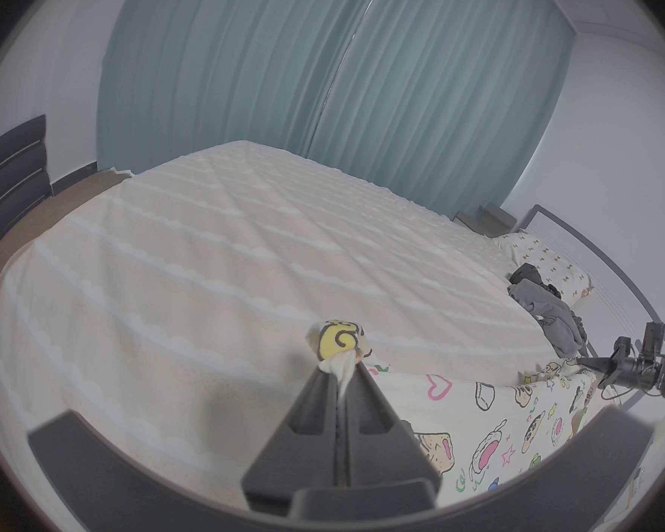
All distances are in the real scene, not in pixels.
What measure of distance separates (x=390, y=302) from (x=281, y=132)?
1137mm

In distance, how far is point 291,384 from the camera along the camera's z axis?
15.3 cm

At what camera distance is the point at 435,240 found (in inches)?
23.43

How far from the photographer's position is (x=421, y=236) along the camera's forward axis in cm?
56.1

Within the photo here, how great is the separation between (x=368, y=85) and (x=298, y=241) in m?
1.125

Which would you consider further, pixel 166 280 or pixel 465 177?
pixel 465 177

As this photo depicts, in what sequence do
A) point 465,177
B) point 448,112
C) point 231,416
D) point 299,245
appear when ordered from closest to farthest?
point 231,416, point 299,245, point 448,112, point 465,177

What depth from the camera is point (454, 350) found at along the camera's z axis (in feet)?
0.811

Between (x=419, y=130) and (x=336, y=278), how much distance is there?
125.3 centimetres

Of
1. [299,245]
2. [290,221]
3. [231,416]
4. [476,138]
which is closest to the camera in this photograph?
[231,416]

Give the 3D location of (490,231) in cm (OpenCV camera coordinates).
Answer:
(128.5, -26.8, 129.1)

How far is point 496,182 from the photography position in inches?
49.52

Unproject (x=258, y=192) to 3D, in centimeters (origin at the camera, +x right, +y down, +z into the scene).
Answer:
(-16.9, -16.5, 40.8)

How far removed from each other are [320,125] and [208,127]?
2.238ft

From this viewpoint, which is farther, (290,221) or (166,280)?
(290,221)

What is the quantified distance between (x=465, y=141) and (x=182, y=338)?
166.1cm

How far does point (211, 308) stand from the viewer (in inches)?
6.97

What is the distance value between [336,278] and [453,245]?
0.590 meters

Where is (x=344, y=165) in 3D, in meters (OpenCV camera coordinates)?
(0.072, -0.627, 1.127)

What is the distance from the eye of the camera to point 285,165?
66.5 centimetres

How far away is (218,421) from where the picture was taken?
0.359ft

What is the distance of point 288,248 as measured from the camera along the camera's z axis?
29.4 cm

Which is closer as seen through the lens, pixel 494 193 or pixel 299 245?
pixel 299 245
